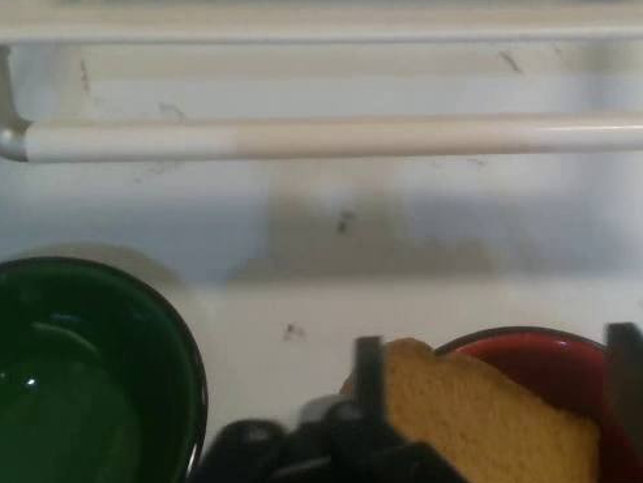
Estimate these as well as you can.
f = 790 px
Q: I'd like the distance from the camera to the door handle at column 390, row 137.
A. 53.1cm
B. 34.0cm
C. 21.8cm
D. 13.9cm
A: B
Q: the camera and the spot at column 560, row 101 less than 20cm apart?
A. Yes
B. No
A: B
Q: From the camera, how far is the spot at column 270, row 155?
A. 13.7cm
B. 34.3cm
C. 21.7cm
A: B
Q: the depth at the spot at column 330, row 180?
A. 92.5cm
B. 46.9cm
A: B
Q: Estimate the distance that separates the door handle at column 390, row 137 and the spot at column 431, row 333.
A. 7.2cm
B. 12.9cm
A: B
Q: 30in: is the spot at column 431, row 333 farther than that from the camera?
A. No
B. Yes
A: A
